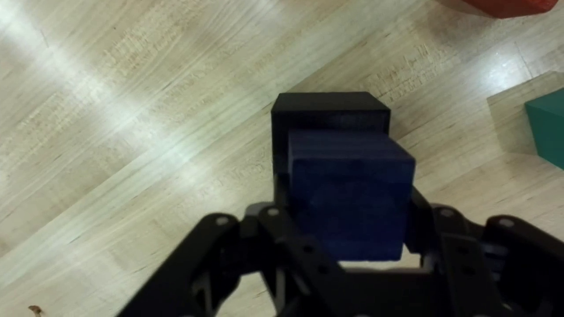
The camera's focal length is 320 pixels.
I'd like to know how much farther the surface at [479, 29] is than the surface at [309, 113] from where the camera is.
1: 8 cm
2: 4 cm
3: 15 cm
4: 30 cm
2
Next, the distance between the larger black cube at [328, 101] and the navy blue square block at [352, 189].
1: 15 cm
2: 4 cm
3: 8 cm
3
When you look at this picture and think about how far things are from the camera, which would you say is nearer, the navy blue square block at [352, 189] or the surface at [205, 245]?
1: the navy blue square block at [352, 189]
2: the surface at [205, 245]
2
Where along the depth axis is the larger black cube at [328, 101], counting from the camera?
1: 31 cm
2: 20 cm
2
